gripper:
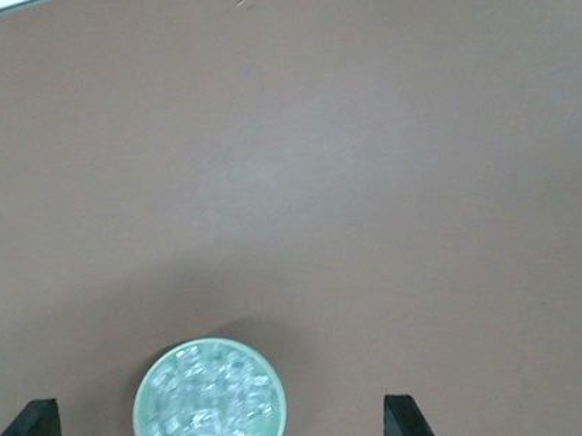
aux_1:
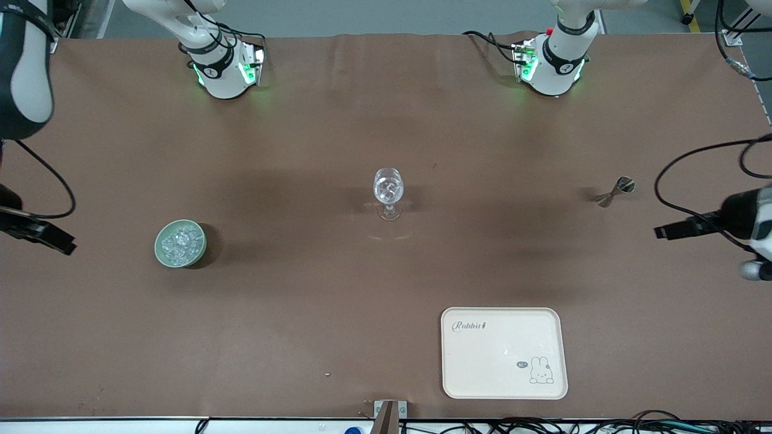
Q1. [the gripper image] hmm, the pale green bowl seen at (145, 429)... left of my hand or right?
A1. Left.

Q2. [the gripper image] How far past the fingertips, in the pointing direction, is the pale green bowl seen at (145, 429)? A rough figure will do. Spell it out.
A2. Three hundred thirteen millimetres.

